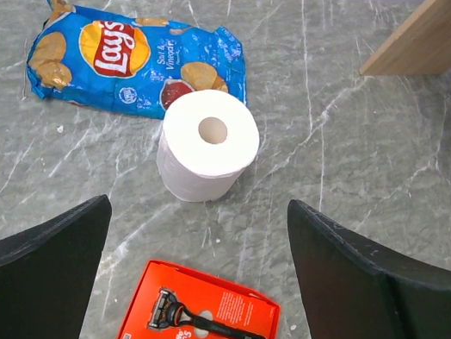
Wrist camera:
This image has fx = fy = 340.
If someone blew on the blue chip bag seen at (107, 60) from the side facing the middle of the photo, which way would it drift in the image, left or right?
left

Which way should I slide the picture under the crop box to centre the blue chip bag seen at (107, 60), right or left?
right

